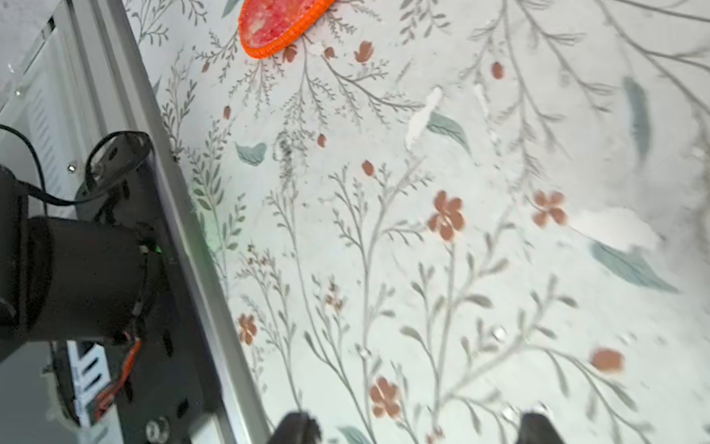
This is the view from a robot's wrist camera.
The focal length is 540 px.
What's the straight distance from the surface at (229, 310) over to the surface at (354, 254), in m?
about 0.090 m

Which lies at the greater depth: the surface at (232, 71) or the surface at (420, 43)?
the surface at (232, 71)

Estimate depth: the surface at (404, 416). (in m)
about 0.242 m

